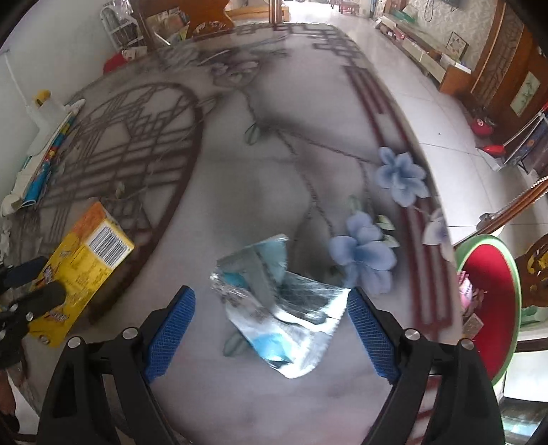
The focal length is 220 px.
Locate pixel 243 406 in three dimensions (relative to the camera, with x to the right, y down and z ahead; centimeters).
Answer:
(-2.1, 12.9, 11.3)

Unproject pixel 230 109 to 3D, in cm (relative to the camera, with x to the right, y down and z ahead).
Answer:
(-4.9, -13.1, 22.5)

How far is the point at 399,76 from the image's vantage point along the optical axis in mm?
1496

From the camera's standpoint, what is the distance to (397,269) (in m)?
0.144

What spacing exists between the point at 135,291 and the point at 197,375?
0.086 m

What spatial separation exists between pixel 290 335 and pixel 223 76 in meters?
0.328

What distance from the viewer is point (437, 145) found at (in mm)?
1128

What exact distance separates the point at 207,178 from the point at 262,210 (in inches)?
2.43

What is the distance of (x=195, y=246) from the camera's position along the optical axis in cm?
16.3

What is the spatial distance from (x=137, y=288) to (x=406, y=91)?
2.144 m

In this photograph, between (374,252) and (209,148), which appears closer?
(374,252)

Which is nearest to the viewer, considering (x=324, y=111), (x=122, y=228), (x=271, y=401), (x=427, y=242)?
(x=271, y=401)

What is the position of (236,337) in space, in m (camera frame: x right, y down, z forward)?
(-0.026, 0.079, 0.135)

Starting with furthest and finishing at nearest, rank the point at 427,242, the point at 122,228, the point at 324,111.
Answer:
the point at 324,111, the point at 122,228, the point at 427,242

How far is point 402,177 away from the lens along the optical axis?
0.175m

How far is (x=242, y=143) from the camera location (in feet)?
0.658

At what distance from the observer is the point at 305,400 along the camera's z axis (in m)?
0.112

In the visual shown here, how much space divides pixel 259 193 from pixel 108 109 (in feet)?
1.228

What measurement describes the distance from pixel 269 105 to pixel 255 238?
15.8 centimetres

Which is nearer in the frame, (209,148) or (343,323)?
(343,323)

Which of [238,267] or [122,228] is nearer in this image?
[238,267]

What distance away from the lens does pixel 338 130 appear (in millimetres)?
200

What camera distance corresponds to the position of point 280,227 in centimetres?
16.4
